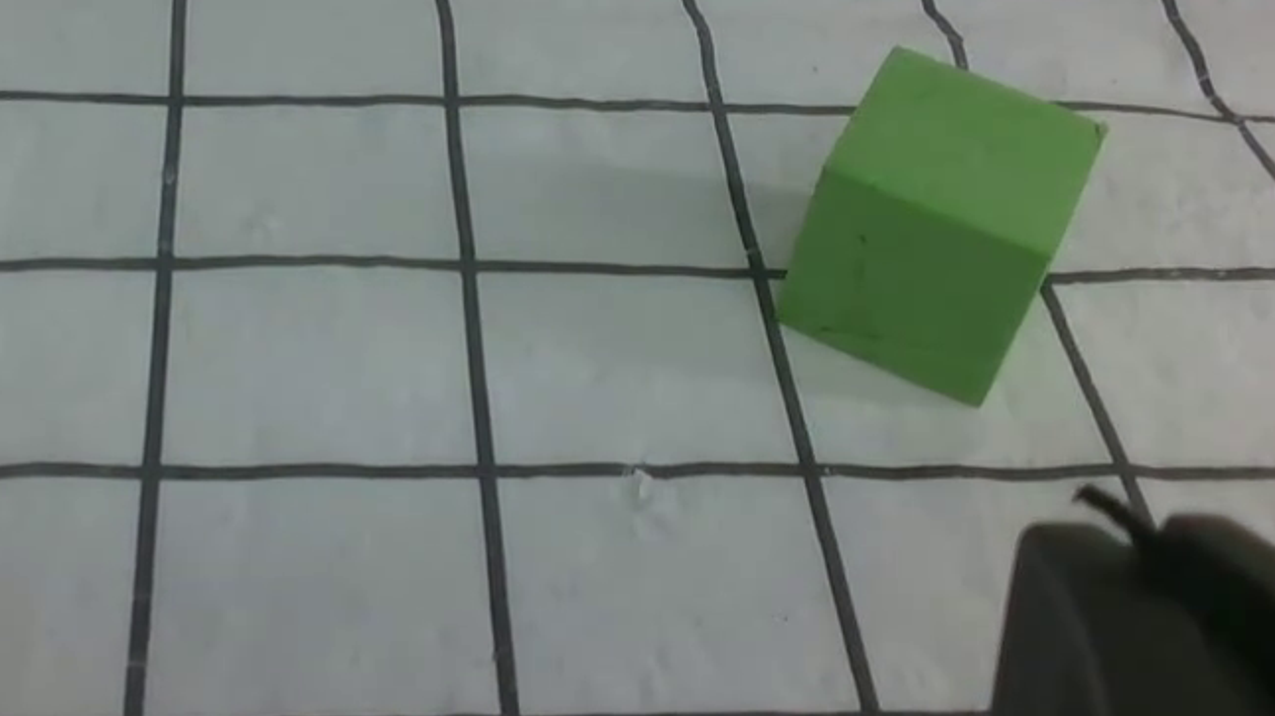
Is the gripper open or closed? It isn't clear, because only a blurry dark part of it shows at the lower right.
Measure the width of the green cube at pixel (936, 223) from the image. 1.4 inches
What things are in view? A green block, a white surface with a dark grid, and a dark gripper part.
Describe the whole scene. A green block sits on a white surface marked with a grid of dark, slightly wavy lines. The block is turned at an angle to the grid, in the upper right part of the view. A blurry dark part, likely of the gripper, shows in the lower right corner.
